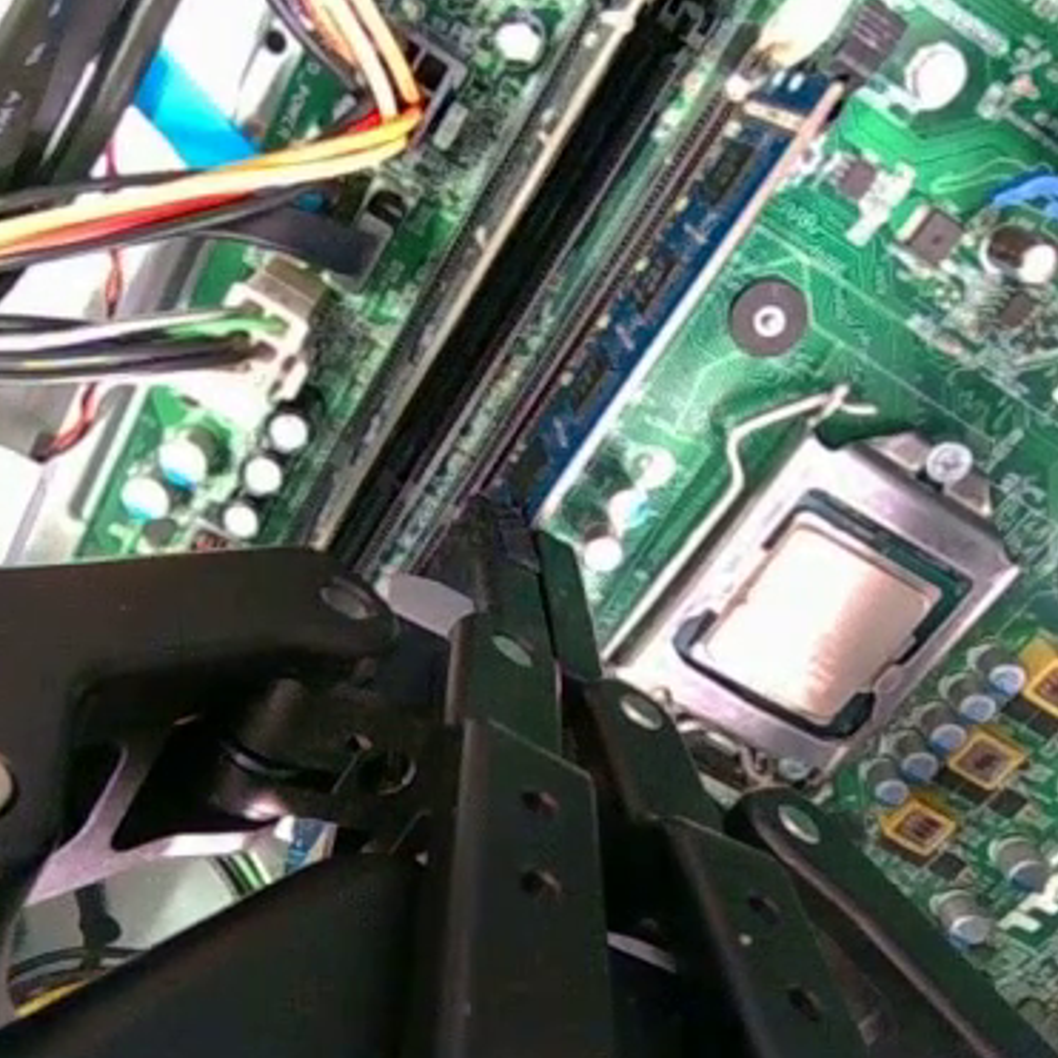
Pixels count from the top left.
**Question:** From this photo, how wide is the processor socket at (808, 611), in inches? Reply in plain English.
**Answer:** Looks like 2 inches.

**Question:** distance camera the processor socket at (808, 611)
I need it in inches. Reply in plain English.
**Answer:** The camera is 8 inches from the processor socket at (808, 611).

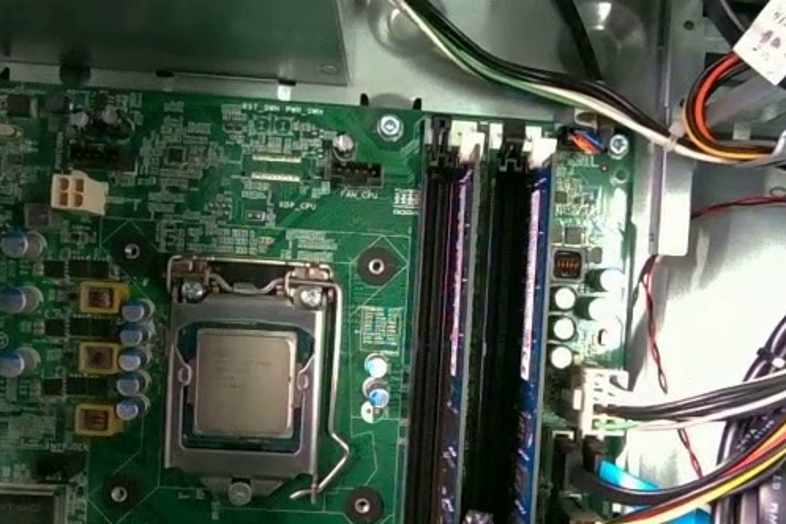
**Question:** From this photo, how wide is the square metal processor socket at (245, 379), in inches? Reply in plain English.
**Answer:** Looks like 1 inch.

**Question:** distance camera the square metal processor socket at (245, 379)
I need it in inches. Reply in plain English.
**Answer:** The camera is 7 inches from the square metal processor socket at (245, 379).

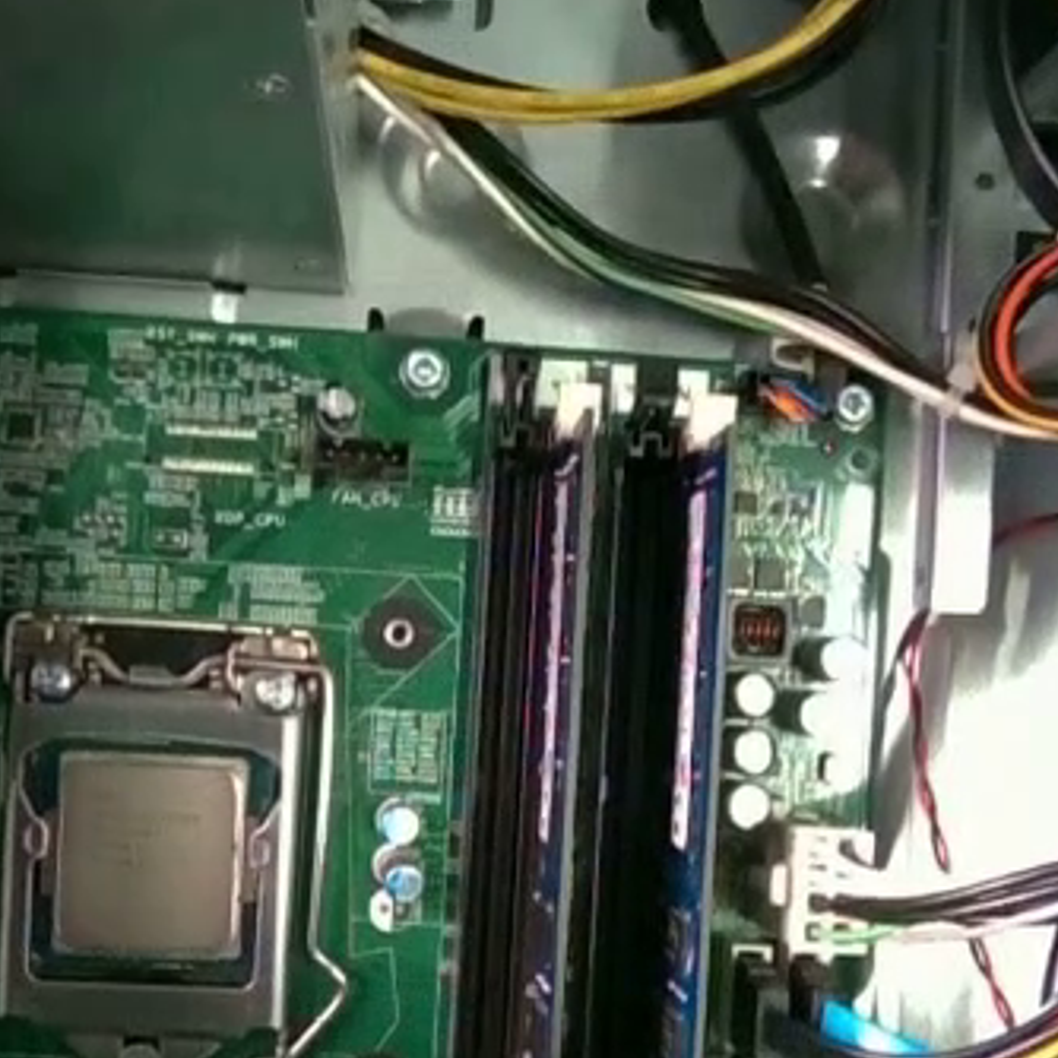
**Question:** distance camera the square metal processor socket at (150, 825)
I need it in inches. Reply in plain English.
**Answer:** The camera is 8 inches from the square metal processor socket at (150, 825).

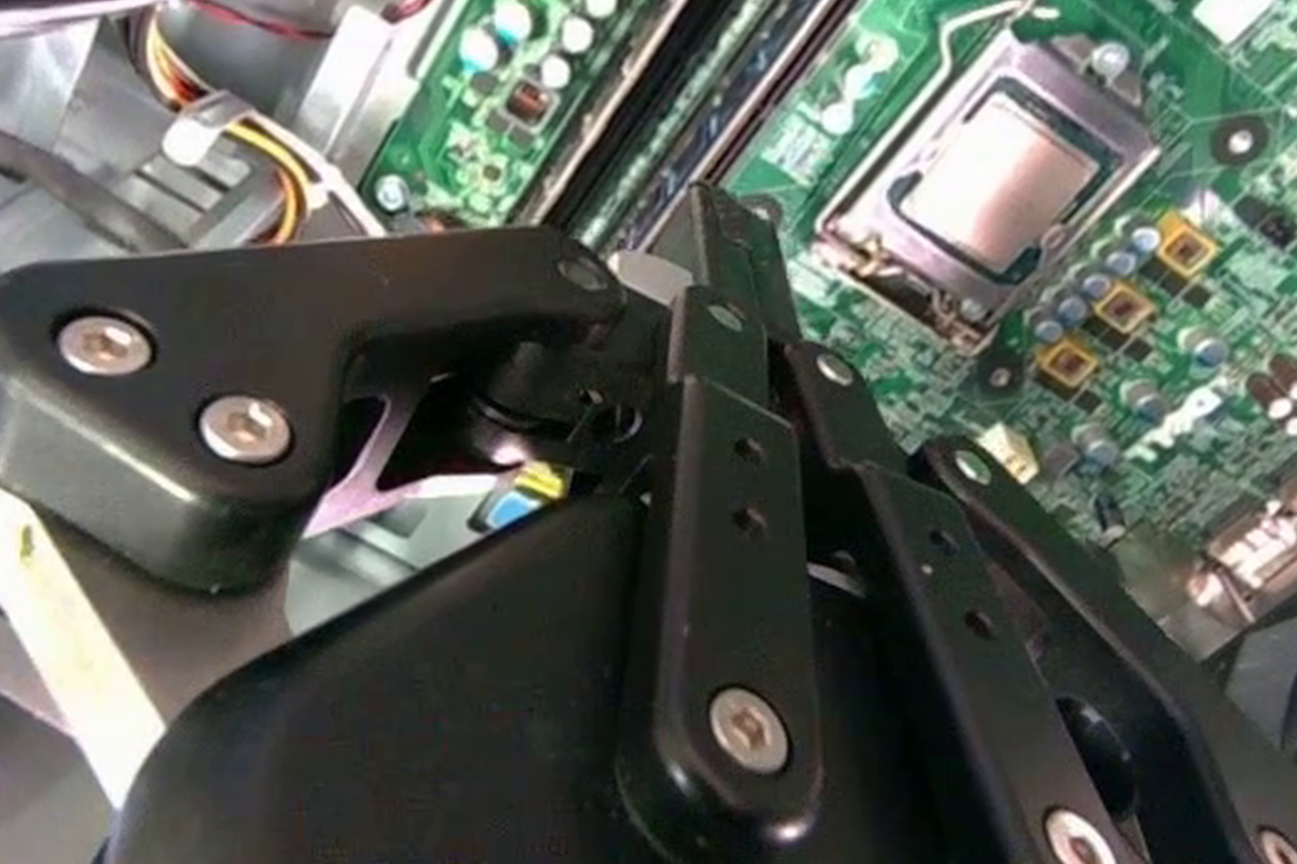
**Question:** distance camera the CPU socket
I need it in inches. Reply in plain English.
**Answer:** The camera is 8 inches from the CPU socket.

